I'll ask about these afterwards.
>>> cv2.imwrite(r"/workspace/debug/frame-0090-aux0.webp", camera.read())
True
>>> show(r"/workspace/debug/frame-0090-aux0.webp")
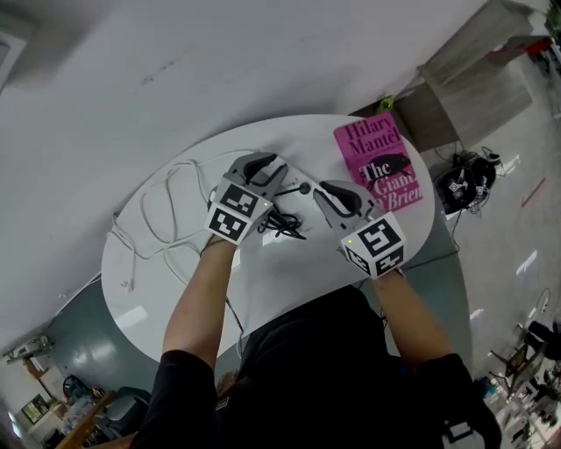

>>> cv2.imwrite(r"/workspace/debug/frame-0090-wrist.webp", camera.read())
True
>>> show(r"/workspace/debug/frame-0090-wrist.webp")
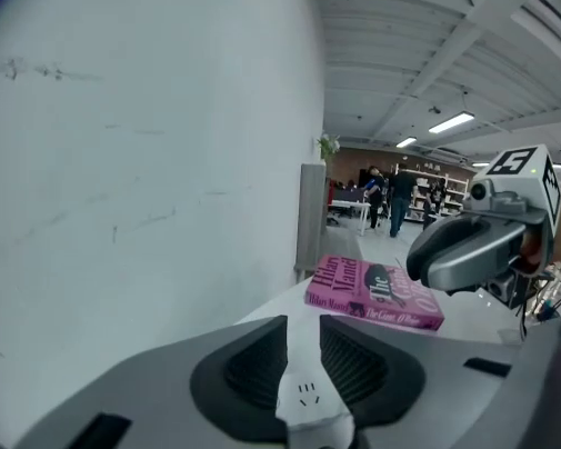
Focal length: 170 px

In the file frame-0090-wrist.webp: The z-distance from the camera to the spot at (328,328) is 0.089 meters.
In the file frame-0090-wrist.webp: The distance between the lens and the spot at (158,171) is 0.175 meters.
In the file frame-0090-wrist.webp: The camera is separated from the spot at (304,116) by 0.852 meters.
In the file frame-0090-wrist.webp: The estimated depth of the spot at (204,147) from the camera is 0.243 meters.
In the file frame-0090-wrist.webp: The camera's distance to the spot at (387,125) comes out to 3.218 meters.
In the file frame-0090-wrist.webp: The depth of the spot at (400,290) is 0.255 meters.
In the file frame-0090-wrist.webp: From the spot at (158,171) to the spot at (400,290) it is 0.421 meters.
